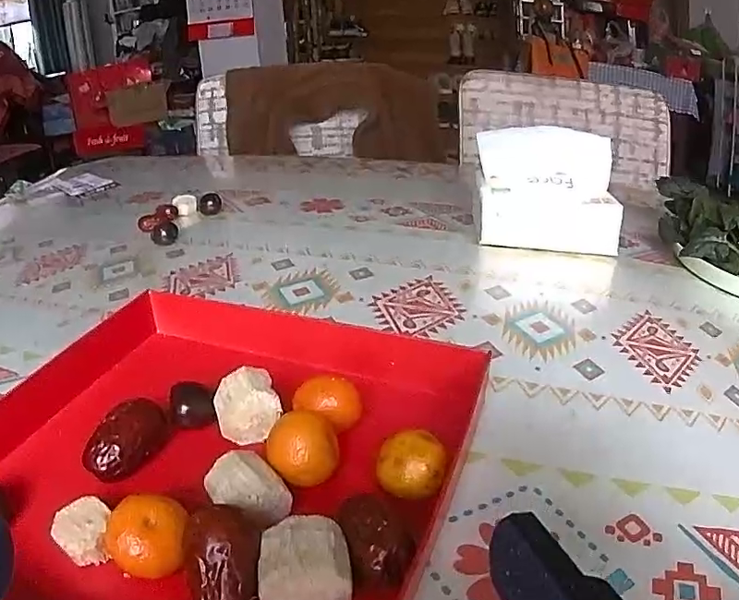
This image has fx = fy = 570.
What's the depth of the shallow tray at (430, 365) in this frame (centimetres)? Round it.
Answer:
approximately 32 cm
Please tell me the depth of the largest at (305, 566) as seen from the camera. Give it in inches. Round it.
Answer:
approximately 7 in
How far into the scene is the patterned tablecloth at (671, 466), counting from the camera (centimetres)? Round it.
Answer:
approximately 27 cm
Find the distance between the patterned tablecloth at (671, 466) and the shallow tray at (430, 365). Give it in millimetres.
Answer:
approximately 151 mm
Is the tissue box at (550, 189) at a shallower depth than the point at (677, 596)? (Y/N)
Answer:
N
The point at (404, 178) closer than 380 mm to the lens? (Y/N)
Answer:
N
